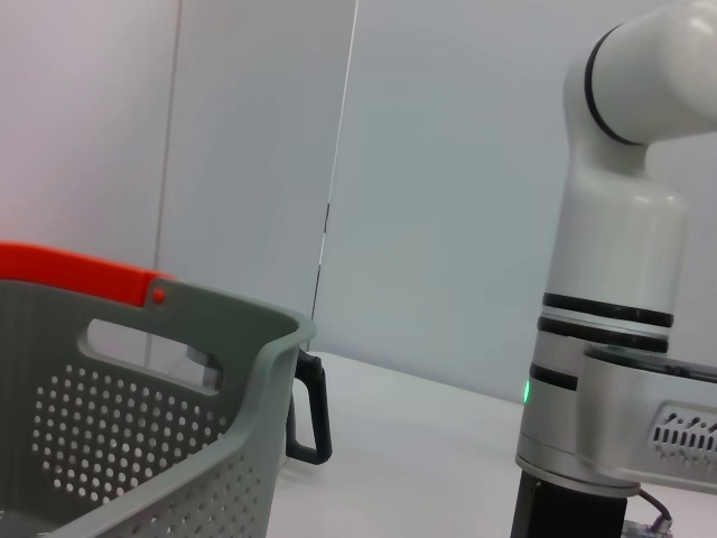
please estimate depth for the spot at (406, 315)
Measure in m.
0.951 m
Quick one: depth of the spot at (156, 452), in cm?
42.9 cm
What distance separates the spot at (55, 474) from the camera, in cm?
45.8 cm
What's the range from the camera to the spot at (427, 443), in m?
0.714 m
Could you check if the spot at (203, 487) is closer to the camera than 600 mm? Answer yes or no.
yes
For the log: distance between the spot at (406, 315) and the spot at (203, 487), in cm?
68.0 cm
